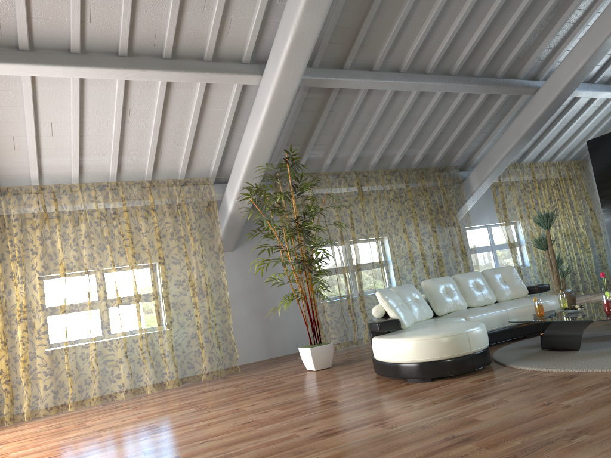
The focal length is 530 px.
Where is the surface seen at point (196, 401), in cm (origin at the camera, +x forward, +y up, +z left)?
(516, -169, 106)

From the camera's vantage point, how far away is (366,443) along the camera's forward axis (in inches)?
115

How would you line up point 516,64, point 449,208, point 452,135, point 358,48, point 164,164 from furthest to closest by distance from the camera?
point 449,208 → point 452,135 → point 516,64 → point 164,164 → point 358,48

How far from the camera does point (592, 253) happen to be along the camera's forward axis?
1561 centimetres

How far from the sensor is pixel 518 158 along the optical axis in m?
9.79

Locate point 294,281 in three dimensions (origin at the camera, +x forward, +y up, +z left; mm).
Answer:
(6031, -602, 126)

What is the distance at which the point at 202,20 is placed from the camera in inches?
206

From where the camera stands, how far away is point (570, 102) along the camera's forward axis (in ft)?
28.9

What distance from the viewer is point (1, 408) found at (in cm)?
1256

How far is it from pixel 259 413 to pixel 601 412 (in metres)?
2.40

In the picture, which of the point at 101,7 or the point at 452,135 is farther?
the point at 452,135

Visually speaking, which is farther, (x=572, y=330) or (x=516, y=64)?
(x=516, y=64)

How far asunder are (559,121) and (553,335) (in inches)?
226

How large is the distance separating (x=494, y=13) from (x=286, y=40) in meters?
2.93

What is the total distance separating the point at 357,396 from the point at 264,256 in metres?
4.11

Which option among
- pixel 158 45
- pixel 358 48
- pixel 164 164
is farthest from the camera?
pixel 164 164

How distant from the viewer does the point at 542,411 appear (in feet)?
9.84

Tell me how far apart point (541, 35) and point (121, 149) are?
570 cm

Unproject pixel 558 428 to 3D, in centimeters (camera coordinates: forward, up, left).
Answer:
(266, -100, -127)

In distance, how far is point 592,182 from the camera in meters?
17.2

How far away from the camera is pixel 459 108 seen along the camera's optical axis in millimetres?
7900

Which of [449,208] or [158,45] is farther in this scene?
[449,208]

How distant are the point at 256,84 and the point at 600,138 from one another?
5.90 m
